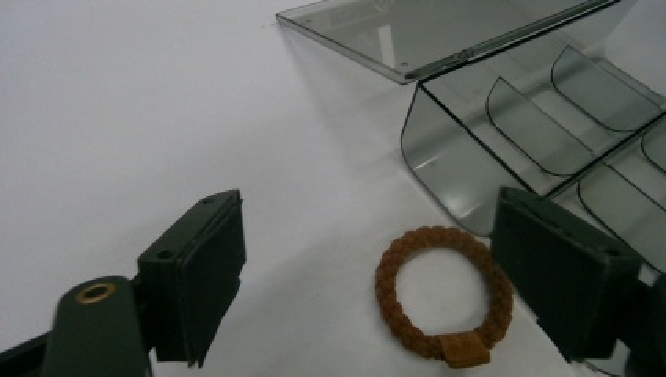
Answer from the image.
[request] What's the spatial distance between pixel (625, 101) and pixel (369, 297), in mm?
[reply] Around 205 millimeters, point to point.
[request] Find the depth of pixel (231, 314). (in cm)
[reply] About 12.5 centimeters from the camera.
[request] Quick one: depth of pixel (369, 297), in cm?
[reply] The depth is 13.2 centimeters.
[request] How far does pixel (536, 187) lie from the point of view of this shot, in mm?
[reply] Close to 166 millimeters.
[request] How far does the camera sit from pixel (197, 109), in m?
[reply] Maybe 0.177 meters.
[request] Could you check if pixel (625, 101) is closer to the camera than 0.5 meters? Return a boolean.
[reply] True
